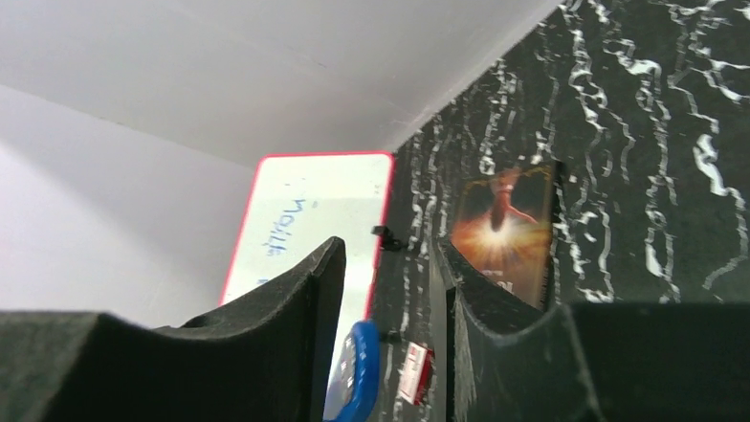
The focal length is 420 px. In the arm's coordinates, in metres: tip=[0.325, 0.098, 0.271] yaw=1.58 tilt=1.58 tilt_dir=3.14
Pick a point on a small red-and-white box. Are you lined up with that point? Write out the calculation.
Small red-and-white box: pixel (418, 357)
Going straight down, the gripper lands at: (749, 362)
Gap right in the image ≈ -0.339 m
Gap up in the image ≈ 0.106 m
Image right, in the arm's axes = (cos(yaw), sin(yaw)) = (cos(1.58), sin(1.58)) = (-0.009, 1.000)
Image up, in the arm's axes = (-sin(yaw), cos(yaw)) = (-1.000, -0.009)
Move = gap right × image right + gap up × image up = -0.339 × (-0.009, 1.000) + 0.106 × (-1.000, -0.009) = (-0.103, -0.340) m
Target = tip + move = (0.325, 0.098) + (-0.103, -0.340) = (0.222, -0.242) m
Length of the move = √((-0.103)² + (-0.340)²) = 0.355 m
Lined up (within 0.02 m)? 0.355 ≥ 0.02, so no
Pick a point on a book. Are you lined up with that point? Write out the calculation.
Book: pixel (502, 223)
Going straight down, the gripper lands at: (749, 362)
Gap right in the image ≈ -0.155 m
Gap up in the image ≈ 0.200 m
Image right, in the arm's axes = (cos(yaw), sin(yaw)) = (cos(1.58), sin(1.58)) = (-0.009, 1.000)
Image up, in the arm's axes = (-sin(yaw), cos(yaw)) = (-1.000, -0.009)
Move = gap right × image right + gap up × image up = -0.155 × (-0.009, 1.000) + 0.200 × (-1.000, -0.009) = (-0.199, -0.157) m
Target = tip + move = (0.325, 0.098) + (-0.199, -0.157) = (0.126, -0.059) m
Length of the move = √((-0.199)² + (-0.157)²) = 0.253 m
Lined up (within 0.02 m)? 0.253 ≥ 0.02, so no
